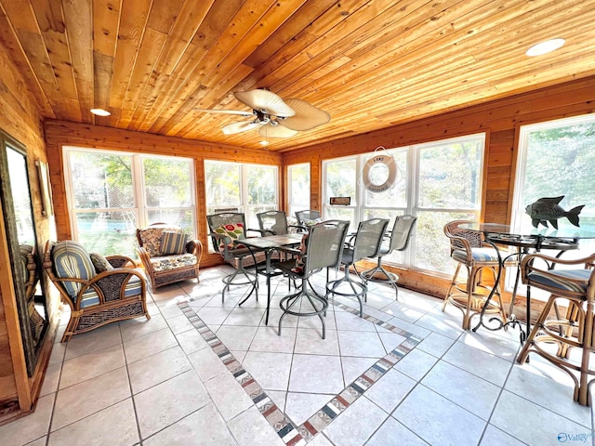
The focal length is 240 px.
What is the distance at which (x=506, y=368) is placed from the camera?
1853 millimetres

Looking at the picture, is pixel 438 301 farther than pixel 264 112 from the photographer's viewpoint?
Yes

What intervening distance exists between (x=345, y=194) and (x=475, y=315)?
260 cm

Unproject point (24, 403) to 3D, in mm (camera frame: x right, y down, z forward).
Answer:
(-1677, 1112, 1483)

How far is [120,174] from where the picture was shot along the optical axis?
12.3ft

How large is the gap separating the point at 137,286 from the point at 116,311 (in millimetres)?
285

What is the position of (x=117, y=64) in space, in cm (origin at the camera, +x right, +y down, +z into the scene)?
(-141, -124, 189)

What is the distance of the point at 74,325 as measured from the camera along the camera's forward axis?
7.33 ft

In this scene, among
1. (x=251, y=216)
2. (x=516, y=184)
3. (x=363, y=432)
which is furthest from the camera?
(x=251, y=216)

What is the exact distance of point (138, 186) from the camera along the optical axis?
387cm

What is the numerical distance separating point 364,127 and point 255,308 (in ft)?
9.95

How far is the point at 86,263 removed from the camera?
228cm

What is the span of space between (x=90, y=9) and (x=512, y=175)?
12.5 ft

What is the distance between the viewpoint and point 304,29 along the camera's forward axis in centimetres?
150

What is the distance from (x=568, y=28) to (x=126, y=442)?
354cm

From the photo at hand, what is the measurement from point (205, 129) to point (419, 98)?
292cm

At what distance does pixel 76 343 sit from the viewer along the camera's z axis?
87.1 inches

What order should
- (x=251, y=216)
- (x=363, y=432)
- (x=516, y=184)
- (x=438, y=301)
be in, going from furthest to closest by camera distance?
(x=251, y=216) > (x=438, y=301) > (x=516, y=184) > (x=363, y=432)

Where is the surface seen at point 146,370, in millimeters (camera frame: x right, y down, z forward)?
(-1157, 1129, 1849)

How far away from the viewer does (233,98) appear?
2.53 m

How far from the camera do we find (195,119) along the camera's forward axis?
3209 millimetres

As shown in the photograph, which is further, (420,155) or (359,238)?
(420,155)
